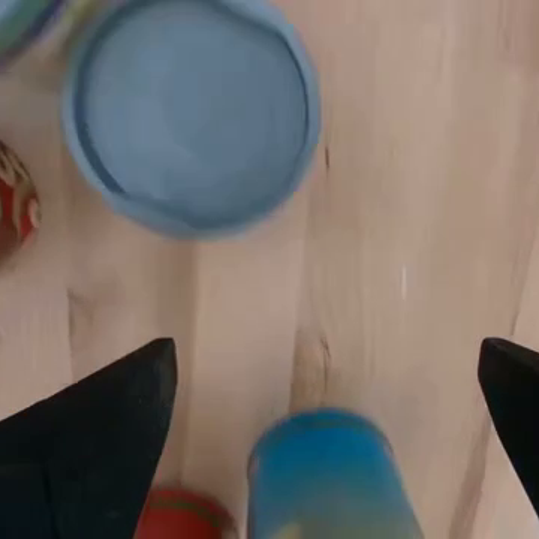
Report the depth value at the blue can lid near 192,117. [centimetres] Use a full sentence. The depth at the blue can lid near 192,117 is 13 centimeters.
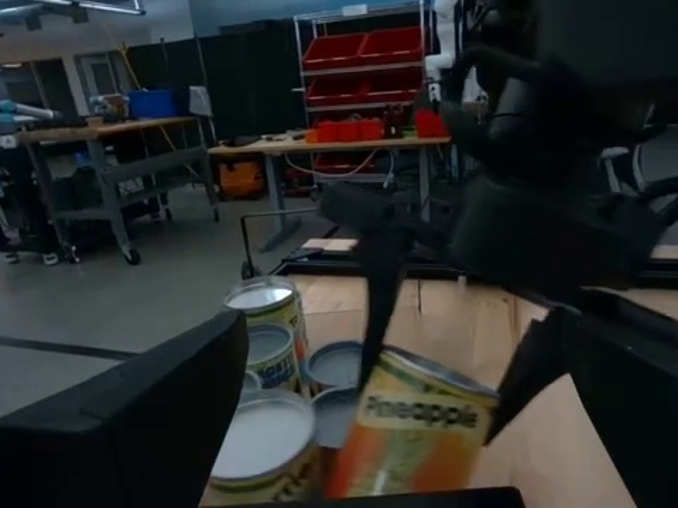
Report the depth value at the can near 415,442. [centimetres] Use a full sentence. The depth at the can near 415,442 is 21 centimeters.
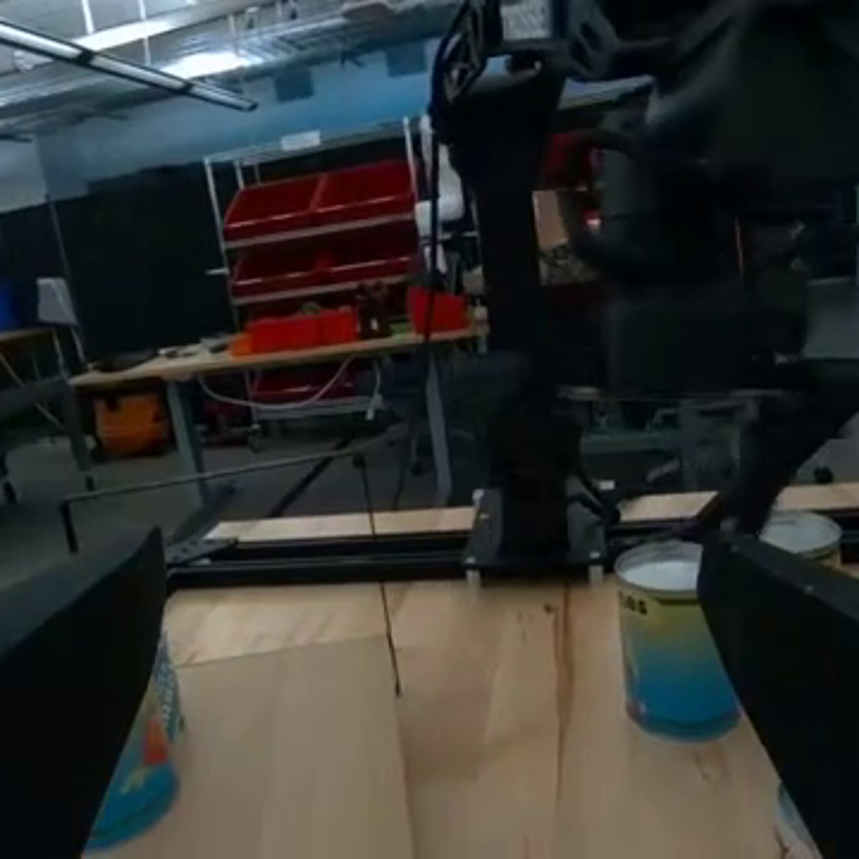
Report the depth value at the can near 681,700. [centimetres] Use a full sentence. The depth at the can near 681,700 is 45 centimeters.
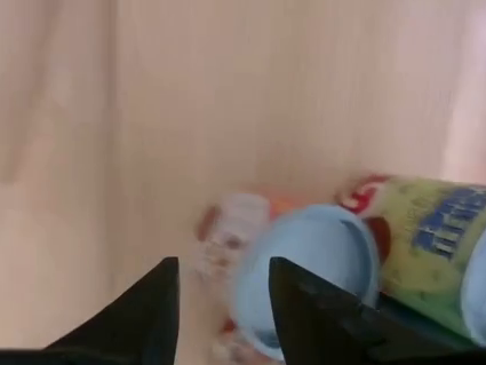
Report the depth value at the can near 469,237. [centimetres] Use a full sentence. The depth at the can near 469,237 is 13 centimeters.
